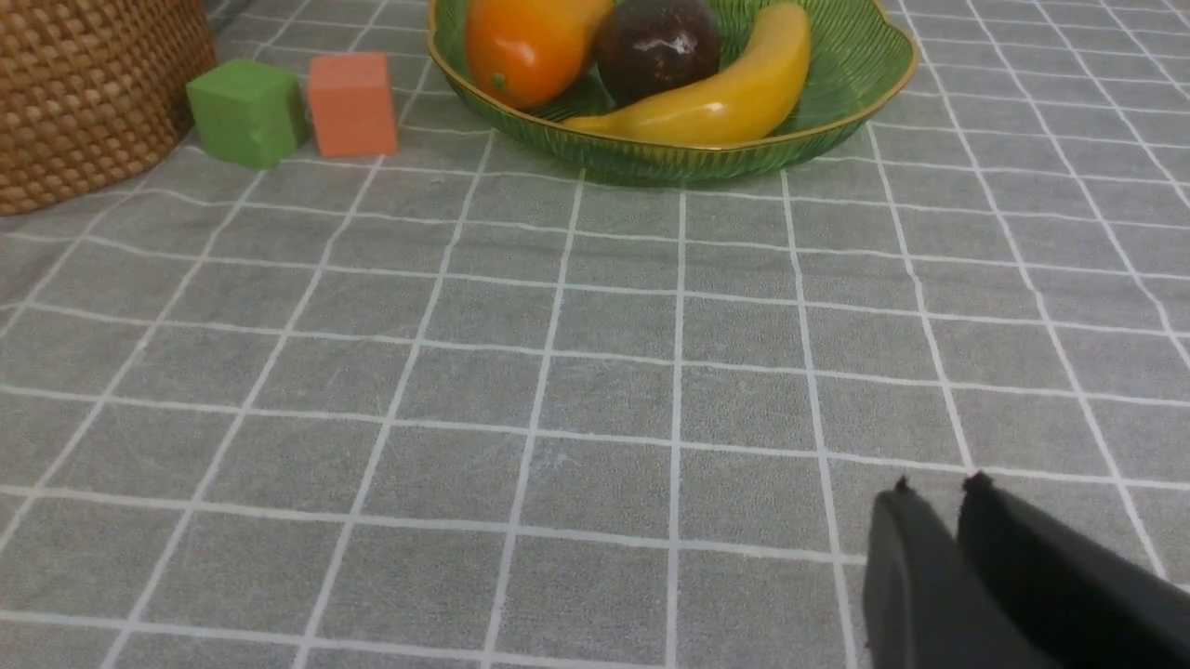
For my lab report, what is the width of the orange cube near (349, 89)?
The orange cube near (349, 89): about 3.6cm.
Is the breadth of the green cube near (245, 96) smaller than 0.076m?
yes
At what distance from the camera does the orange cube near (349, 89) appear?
Maybe 38.0cm.
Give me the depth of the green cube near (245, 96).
The depth is 37.5cm.
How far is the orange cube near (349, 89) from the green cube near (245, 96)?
4.4cm or so.
